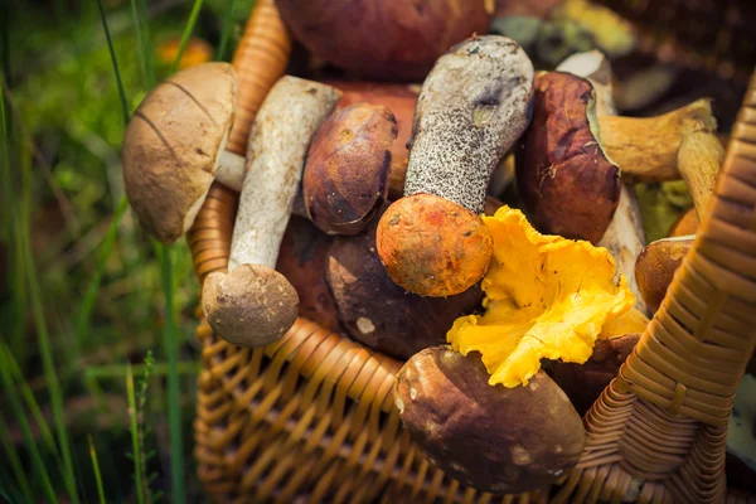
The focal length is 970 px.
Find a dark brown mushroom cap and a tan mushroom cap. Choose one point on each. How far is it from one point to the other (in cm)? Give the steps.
Dark brown mushroom cap: at (488, 422), depth ≈ 31.4 cm
Tan mushroom cap: at (178, 146), depth ≈ 35.6 cm
Offset in the image plane ≈ 14.4 cm
Depth offset = 35.6 − 31.4 = 4.2 cm
Straight-line distance = √(offset in the image plane² + depth offset²) = √(14.4² + 4.2²) = 15.0 cm
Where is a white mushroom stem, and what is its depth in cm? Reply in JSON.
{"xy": [628, 204], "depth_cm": 38.9}
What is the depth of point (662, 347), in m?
0.296
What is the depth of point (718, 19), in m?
0.515
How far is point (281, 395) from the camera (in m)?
0.361
